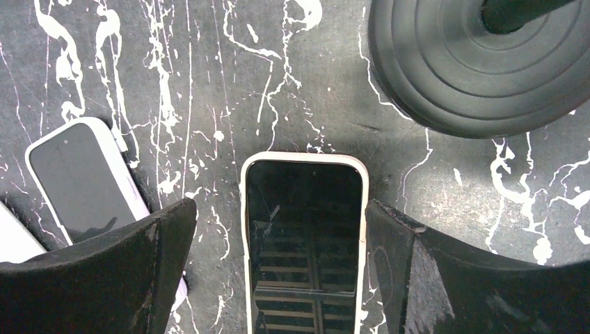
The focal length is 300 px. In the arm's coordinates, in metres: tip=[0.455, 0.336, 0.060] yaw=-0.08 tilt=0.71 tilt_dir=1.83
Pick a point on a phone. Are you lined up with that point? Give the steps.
Phone: at (304, 189)
Spot straight below the gripper: (296, 189)
Gap right in the image ~ 0.004 m
Gap up in the image ~ 0.000 m
Image right, in the arm's axes = (cos(yaw), sin(yaw)) = (cos(-0.08), sin(-0.08)) = (0.997, -0.080)
Image up, in the arm's axes = (-sin(yaw), cos(yaw)) = (0.080, 0.997)
Move = gap right * image right + gap up * image up = 0.004 * (0.997, -0.080) + 0.000 * (0.080, 0.997) = (0.004, 0.000) m
New position = tip + move = (0.455, 0.336) + (0.004, 0.000) = (0.459, 0.336) m
Length of the move = sqrt(0.004**2 + 0.000**2) = 0.004 m
Lined up (within 0.02 m)? 0.004 < 0.02, so yes
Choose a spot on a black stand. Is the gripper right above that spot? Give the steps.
Black stand: at (484, 81)
Spot straight below the gripper: (296, 189)
Gap right in the image ~ 0.091 m
Gap up in the image ~ 0.059 m
Image right, in the arm's axes = (cos(yaw), sin(yaw)) = (cos(-0.08), sin(-0.08)) = (0.997, -0.080)
Image up, in the arm's axes = (-sin(yaw), cos(yaw)) = (0.080, 0.997)
Move = gap right * image right + gap up * image up = 0.091 * (0.997, -0.080) + 0.059 * (0.080, 0.997) = (0.095, 0.052) m
New position = tip + move = (0.455, 0.336) + (0.095, 0.052) = (0.550, 0.388) m
Length of the move = sqrt(0.095**2 + 0.052**2) = 0.108 m
Lined up (within 0.02 m)? 0.108 >= 0.02, so no
